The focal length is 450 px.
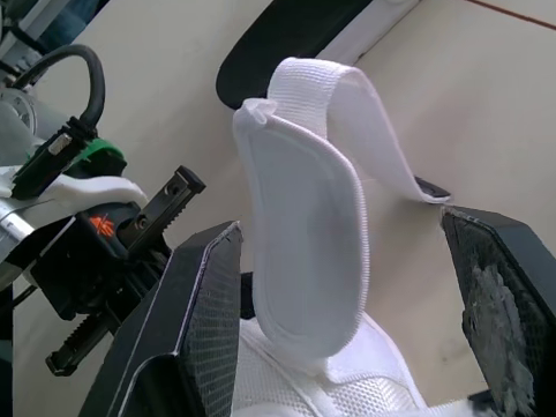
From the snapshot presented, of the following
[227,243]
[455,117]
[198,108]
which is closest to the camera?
[227,243]

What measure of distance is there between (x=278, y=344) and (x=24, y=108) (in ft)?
0.563

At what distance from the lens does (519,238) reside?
0.073m

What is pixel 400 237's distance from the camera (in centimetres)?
20.8

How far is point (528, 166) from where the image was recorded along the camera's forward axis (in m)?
0.186

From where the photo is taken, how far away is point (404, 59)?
0.257 m

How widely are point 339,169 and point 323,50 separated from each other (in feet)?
0.564

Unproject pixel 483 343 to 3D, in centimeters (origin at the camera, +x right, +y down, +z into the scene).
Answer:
(3.7, 2.4, 7.9)

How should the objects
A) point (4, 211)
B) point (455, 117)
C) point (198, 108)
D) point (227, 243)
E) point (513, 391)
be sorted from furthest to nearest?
point (198, 108), point (455, 117), point (4, 211), point (227, 243), point (513, 391)

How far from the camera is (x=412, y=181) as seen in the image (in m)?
0.182

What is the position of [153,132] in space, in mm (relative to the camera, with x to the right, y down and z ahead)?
(-101, -62, 373)

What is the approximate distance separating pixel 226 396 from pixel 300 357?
77mm

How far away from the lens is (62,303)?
207 mm

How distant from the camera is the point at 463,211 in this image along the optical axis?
95 millimetres

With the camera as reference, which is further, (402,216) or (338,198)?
(402,216)

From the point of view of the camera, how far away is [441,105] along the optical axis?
0.227m

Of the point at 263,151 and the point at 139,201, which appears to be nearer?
the point at 263,151

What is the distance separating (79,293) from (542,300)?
19.2cm

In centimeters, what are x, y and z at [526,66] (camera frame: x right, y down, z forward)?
(11.9, -6.8, 20.5)

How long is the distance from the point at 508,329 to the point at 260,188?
3.22 inches

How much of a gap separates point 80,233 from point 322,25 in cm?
17.8

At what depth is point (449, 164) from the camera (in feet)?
0.692

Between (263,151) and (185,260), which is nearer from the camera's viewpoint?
(185,260)
